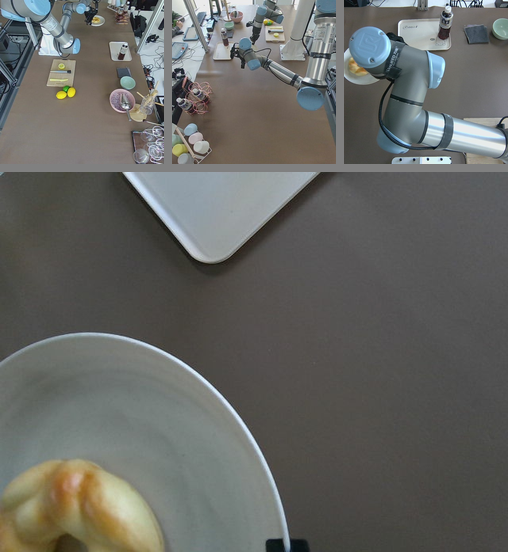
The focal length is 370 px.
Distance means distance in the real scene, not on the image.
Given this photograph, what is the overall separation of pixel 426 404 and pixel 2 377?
329mm

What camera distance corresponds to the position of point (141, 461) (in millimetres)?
196

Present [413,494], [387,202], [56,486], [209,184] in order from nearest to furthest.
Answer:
[56,486]
[413,494]
[387,202]
[209,184]

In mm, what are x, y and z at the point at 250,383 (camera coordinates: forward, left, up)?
(391, 5, -24)

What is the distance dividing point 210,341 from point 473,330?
10.22 inches

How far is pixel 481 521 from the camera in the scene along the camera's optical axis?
32.0 cm

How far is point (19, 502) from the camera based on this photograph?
0.187 m

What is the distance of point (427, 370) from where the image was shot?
34.4 cm

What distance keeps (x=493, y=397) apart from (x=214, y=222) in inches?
13.19

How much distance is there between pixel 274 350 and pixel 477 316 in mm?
194

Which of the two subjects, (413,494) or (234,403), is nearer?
(413,494)

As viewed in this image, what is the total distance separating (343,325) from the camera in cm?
36.9

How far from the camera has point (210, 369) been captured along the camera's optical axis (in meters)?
0.404

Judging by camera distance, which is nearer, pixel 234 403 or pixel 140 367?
pixel 140 367

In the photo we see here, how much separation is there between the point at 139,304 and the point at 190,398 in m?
0.289

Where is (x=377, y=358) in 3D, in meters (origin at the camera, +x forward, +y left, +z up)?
(0.357, -0.119, 0.002)

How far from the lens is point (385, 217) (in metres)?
0.368

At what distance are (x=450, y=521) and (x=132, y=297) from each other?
405mm

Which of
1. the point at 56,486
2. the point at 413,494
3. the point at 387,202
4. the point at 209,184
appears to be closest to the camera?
the point at 56,486

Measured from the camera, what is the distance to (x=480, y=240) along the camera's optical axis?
34.1 centimetres

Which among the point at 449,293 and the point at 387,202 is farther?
the point at 387,202

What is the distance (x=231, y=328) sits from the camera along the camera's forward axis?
40.2 cm

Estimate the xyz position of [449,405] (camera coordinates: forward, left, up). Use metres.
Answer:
(0.336, -0.178, -0.041)
